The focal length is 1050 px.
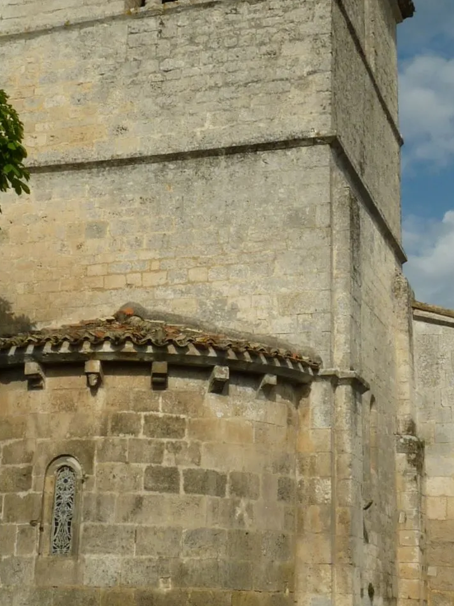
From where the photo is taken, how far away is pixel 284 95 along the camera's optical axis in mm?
13260

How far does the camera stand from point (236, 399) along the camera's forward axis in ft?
36.4

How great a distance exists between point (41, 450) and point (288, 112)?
531 cm

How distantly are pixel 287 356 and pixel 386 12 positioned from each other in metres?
8.86

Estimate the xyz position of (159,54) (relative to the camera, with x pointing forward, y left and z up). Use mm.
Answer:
(14009, 913, 3342)

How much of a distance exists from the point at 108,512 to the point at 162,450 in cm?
81

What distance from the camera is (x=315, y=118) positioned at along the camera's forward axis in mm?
13000

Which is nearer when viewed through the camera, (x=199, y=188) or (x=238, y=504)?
(x=238, y=504)

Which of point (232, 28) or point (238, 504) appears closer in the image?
point (238, 504)

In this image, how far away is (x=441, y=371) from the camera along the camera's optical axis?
51.0 ft

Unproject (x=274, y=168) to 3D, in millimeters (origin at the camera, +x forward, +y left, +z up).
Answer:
(12960, -591, 1667)

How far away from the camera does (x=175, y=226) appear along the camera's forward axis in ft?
43.0

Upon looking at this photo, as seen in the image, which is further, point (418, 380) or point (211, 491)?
point (418, 380)

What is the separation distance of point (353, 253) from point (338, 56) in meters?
2.87

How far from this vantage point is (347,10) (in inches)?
576

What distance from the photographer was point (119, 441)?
10596mm

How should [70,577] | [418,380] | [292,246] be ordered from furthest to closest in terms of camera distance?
[418,380], [292,246], [70,577]

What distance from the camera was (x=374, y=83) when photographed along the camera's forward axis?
16241 mm

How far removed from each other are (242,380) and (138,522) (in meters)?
1.86

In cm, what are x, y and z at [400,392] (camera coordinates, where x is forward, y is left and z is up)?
(1526, -253, -130)

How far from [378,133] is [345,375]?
5.68 meters

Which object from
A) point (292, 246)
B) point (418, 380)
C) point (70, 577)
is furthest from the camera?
point (418, 380)

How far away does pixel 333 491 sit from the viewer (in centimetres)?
1149
